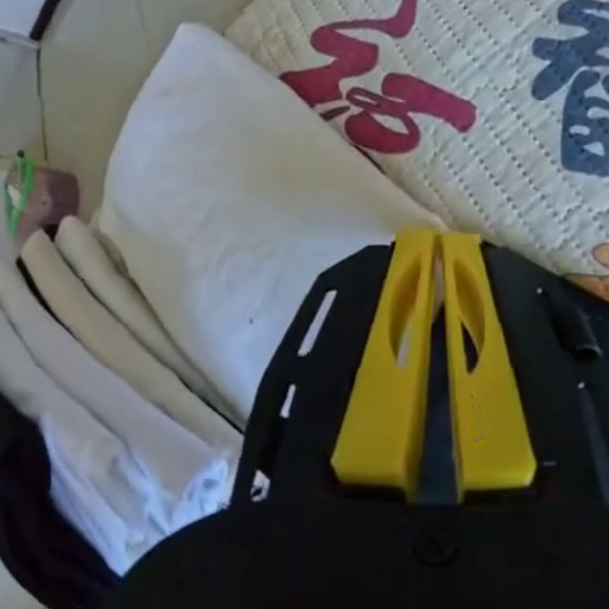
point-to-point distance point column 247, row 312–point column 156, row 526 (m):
0.122
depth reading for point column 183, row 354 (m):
0.256
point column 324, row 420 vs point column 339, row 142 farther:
point column 339, row 142
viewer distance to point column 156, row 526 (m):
0.186
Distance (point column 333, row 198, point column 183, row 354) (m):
0.148
